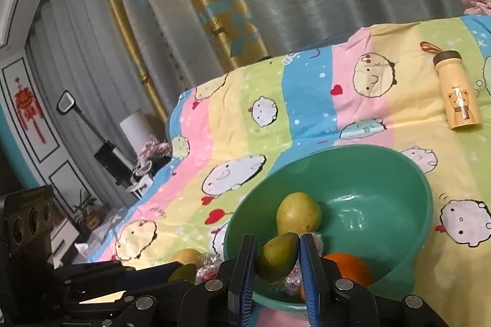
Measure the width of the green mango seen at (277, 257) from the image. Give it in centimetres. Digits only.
2
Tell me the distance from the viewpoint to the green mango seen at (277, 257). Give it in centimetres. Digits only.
11
